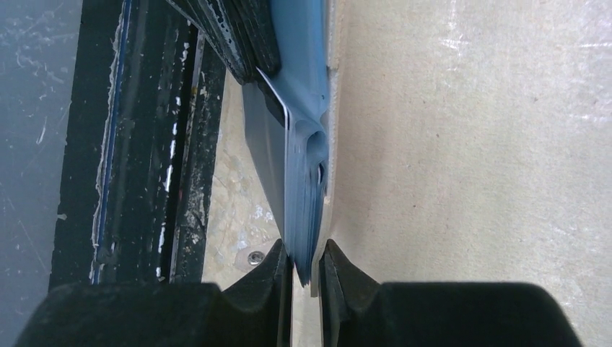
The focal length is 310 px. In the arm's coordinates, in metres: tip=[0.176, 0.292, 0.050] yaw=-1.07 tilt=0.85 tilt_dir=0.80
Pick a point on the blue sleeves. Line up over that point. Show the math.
Blue sleeves: at (303, 181)
Going straight down, the gripper lands at: (331, 220)
Offset right in the image ≈ 0.015 m, ignoring height (the point only appears left of the landing spot because of the viewpoint)
Offset up in the image ≈ 0.026 m
Image right, in the arm's axes = (cos(yaw), sin(yaw)) = (cos(-1.07), sin(-1.07)) = (0.480, -0.877)
Image up, in the arm's axes = (-sin(yaw), cos(yaw)) = (0.877, 0.480)
Move = offset right × image right + offset up × image up = 0.015 × (0.480, -0.877) + 0.026 × (0.877, 0.480) = (0.030, -0.001) m
Target = tip + move = (0.176, 0.292) + (0.030, -0.001) = (0.206, 0.291) m
Length of the move = √(0.030² + (-0.001)²) = 0.030 m
Already lined up (within 0.02 m)? 0.030 ≥ 0.02, so no
